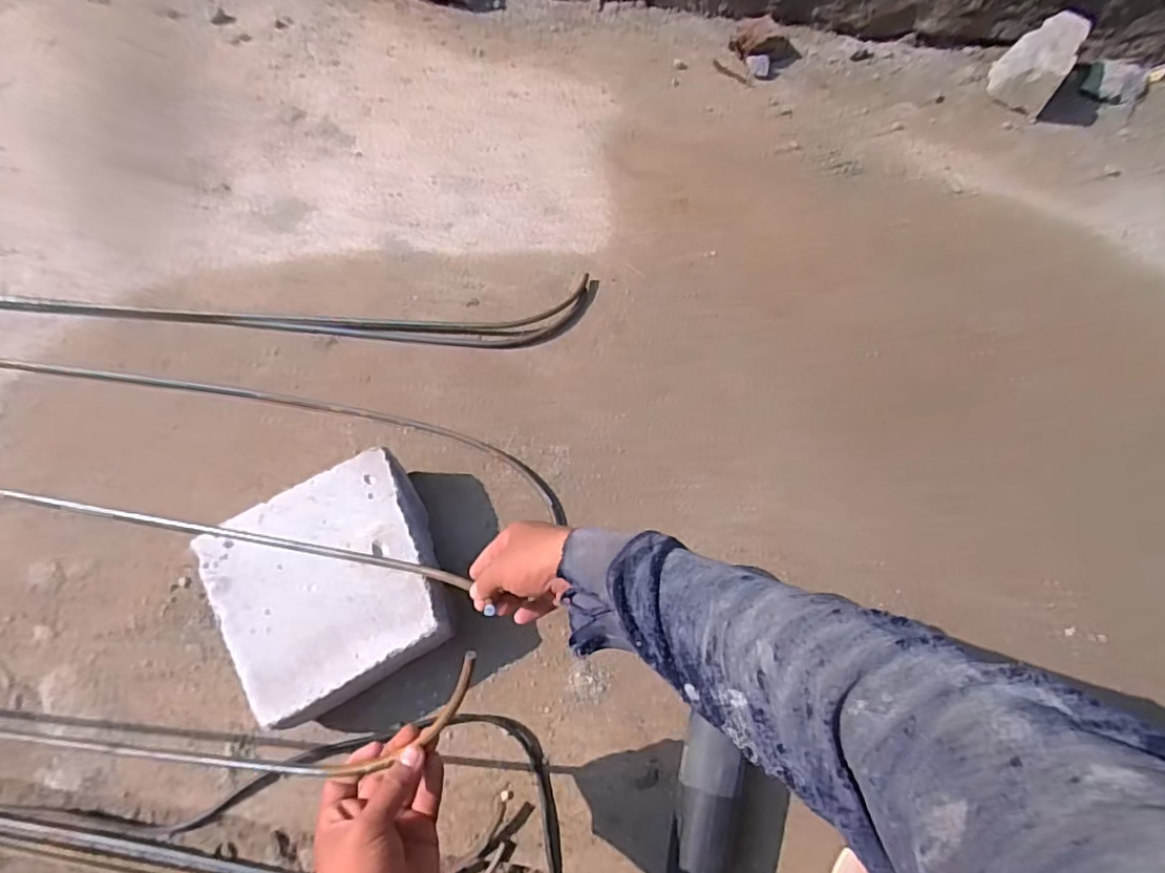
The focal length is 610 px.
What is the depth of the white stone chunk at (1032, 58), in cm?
86.3
